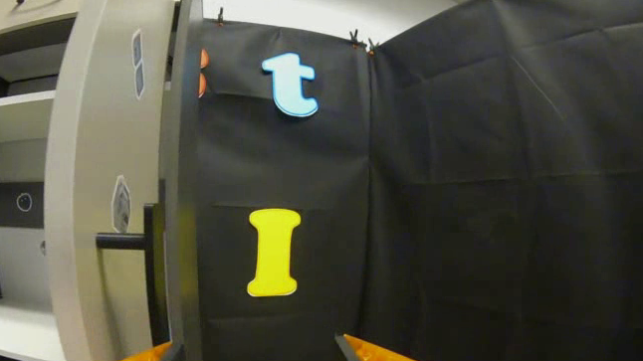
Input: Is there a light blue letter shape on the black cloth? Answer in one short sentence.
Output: Yes, there is a light blue letter on the black cloth.
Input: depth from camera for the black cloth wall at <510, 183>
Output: 27.2 in.
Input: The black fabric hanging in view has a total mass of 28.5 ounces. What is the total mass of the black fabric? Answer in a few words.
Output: 28.5 ounces
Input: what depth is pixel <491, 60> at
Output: 28.8 in.
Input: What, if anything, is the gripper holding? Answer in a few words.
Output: Nothing visible
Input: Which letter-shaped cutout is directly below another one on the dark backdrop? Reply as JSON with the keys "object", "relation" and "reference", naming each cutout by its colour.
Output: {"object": "yellow cutout", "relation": "below", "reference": "blue cutout"}
